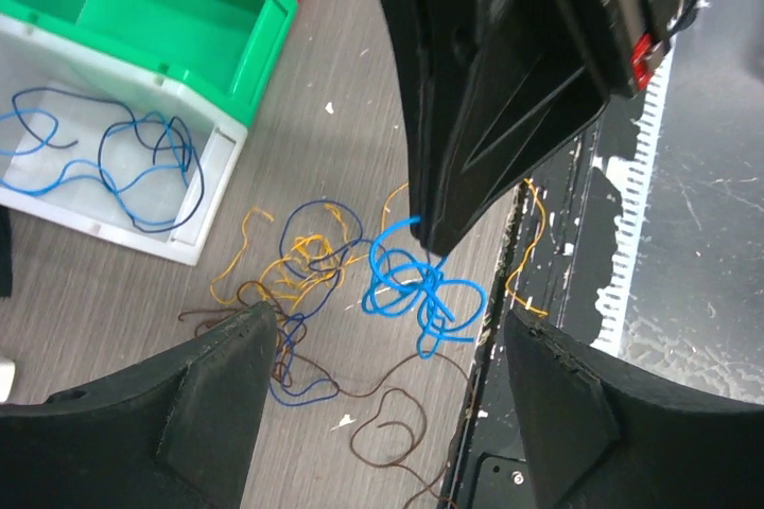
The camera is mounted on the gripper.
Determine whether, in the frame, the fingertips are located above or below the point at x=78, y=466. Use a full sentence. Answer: The fingertips appear above the point at x=78, y=466 in the frame.
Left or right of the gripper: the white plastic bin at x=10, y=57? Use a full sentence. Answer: Aligning the TCP with the white plastic bin requires a shift to the left.
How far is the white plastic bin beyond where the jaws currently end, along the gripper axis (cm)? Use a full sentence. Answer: Ignoring sideways offset, the white plastic bin is ahead of the fingertips along the gripper's axis by 23.9 cm.
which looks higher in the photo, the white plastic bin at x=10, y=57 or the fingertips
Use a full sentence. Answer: In the photo, the white plastic bin at x=10, y=57 appears higher than the fingertips.
